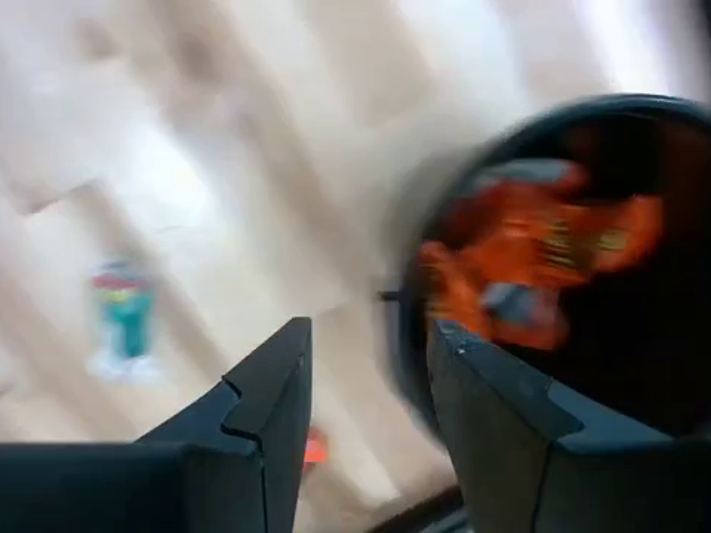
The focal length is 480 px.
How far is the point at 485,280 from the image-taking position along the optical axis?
24.9cm

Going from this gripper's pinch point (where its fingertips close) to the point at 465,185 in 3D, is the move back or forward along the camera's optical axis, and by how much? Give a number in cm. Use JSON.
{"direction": "forward", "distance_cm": 4.0}

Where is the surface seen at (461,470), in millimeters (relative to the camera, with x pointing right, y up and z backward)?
(20, -38, -90)

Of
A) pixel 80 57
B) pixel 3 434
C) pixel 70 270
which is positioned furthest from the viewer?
pixel 3 434

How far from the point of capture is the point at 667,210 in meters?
0.215

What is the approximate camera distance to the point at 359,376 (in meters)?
0.293

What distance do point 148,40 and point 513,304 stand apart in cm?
23.2

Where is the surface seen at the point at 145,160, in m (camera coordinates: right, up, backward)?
(-0.110, 0.055, -0.246)

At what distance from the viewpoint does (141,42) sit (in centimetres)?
23.1

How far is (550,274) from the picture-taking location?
0.237 metres

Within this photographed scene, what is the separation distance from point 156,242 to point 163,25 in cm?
10.9

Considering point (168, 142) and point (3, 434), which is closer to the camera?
point (168, 142)

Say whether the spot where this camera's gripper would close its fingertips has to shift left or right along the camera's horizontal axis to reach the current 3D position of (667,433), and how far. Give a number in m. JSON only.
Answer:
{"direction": "right", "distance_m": 0.117}

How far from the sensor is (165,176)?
25.0 cm

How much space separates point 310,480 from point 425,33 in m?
0.272

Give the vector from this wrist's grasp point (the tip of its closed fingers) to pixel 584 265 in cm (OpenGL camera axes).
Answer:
(9.9, 1.8, -11.6)

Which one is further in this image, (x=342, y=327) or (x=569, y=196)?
(x=342, y=327)

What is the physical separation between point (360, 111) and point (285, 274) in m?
0.097

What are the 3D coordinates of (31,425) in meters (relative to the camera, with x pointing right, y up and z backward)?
(-0.193, -0.095, -0.278)

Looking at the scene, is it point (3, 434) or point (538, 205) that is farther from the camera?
point (3, 434)

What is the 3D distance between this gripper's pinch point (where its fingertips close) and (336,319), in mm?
173

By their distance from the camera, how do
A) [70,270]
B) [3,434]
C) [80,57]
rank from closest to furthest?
[80,57] < [70,270] < [3,434]

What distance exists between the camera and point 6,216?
9.67 inches

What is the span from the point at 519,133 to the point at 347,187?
12.7 cm

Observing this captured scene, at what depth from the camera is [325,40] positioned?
0.241 m

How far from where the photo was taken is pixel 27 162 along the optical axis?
240 mm

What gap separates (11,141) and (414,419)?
0.275 metres
